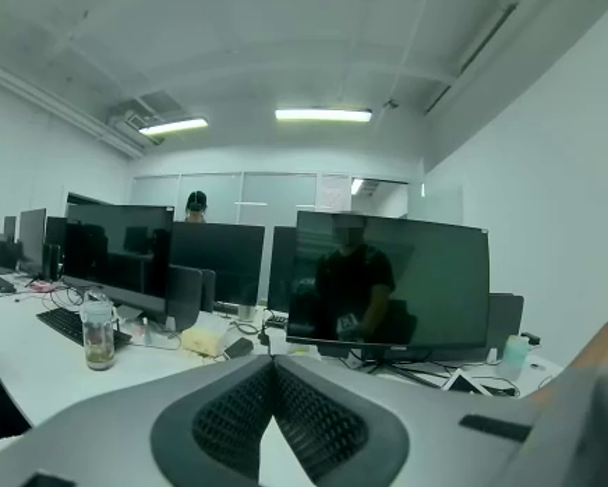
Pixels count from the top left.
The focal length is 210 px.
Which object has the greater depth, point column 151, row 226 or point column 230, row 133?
point column 230, row 133
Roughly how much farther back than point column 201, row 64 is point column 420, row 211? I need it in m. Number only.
0.95
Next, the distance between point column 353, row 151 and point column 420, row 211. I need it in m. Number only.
1.47
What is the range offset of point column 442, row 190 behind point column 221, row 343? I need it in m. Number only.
2.17
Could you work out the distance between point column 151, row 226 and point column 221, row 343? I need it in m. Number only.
0.48
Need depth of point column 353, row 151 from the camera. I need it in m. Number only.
3.42
